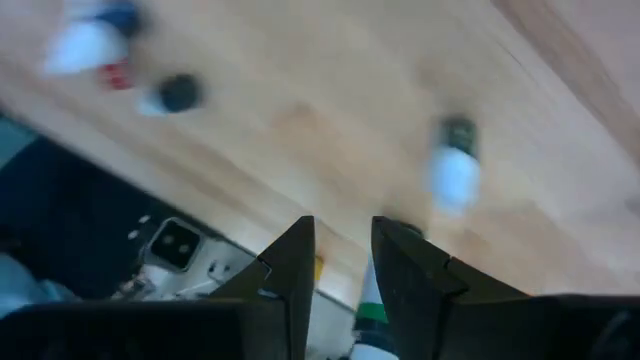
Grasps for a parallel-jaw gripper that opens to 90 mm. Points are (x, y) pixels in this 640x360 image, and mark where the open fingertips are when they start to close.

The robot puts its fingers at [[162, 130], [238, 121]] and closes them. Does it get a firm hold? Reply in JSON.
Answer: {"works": false, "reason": "misses"}

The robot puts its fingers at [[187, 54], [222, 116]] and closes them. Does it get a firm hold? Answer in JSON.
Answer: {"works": false, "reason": "slips"}

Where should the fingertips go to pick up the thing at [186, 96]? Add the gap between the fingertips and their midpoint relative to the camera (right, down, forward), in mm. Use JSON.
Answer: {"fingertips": [[150, 59], [189, 116]], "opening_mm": 39, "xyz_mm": [-84, -52, 187]}

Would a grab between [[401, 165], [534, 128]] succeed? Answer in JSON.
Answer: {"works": true}

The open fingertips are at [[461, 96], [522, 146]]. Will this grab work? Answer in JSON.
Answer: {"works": false, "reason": "slips"}

